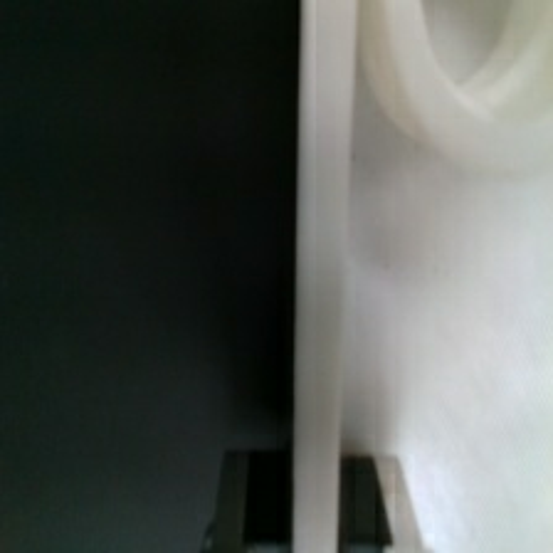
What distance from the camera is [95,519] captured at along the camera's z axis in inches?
4.18

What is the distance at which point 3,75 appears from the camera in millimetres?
89
